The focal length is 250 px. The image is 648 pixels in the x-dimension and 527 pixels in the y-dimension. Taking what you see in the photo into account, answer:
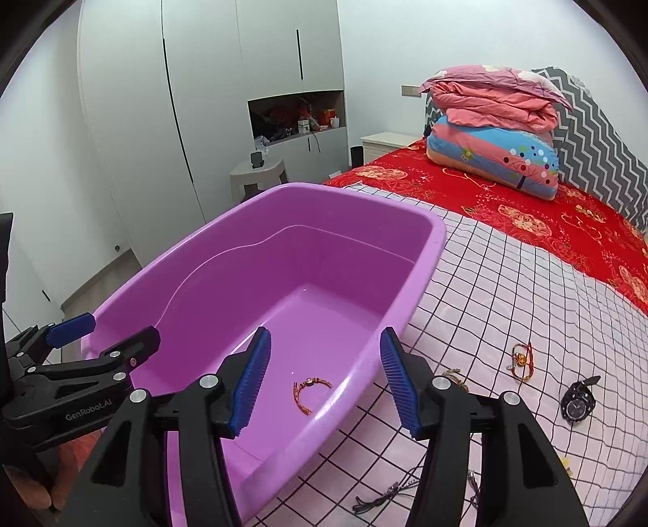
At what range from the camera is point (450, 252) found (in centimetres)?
49.5

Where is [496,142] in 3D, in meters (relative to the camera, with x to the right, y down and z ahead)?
(0.677, -0.527, 0.705)

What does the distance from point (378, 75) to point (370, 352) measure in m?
2.26

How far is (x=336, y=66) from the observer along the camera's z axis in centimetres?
160.1

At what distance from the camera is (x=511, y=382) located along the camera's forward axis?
0.877 ft

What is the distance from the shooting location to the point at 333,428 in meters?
0.11

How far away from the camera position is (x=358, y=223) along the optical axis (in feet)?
1.04

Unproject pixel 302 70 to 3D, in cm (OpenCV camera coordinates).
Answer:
(-17.6, -158.5, 142.5)

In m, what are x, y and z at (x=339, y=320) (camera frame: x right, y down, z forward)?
(0.022, 0.069, 0.385)

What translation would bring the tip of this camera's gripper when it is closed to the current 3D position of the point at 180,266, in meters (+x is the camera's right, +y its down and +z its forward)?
(-0.171, -0.048, 0.129)

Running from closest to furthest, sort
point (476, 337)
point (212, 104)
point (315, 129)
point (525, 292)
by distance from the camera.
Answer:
point (476, 337) < point (525, 292) < point (212, 104) < point (315, 129)

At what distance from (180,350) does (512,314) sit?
0.54 m

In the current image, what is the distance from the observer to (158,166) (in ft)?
3.56

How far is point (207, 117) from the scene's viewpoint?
115.6 cm

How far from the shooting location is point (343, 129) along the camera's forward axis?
2.05 m

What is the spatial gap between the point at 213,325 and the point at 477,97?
116.6 centimetres

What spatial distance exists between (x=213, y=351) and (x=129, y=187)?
4.259 ft

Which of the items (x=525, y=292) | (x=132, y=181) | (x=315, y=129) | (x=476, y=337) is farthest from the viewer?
(x=315, y=129)

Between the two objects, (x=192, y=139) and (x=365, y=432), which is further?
(x=192, y=139)

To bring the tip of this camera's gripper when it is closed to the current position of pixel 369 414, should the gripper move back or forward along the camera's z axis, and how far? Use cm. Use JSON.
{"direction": "forward", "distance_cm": 14.2}

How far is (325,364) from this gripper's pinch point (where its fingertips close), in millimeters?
219

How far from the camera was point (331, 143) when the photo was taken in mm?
2031

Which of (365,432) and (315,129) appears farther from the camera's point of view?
(315,129)

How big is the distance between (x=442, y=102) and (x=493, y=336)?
3.223 feet

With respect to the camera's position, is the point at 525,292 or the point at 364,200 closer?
the point at 364,200

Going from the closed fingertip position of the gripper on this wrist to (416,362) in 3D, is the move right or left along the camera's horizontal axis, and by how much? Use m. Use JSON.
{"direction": "right", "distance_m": 0.038}

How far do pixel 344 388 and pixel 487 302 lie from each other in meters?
0.39
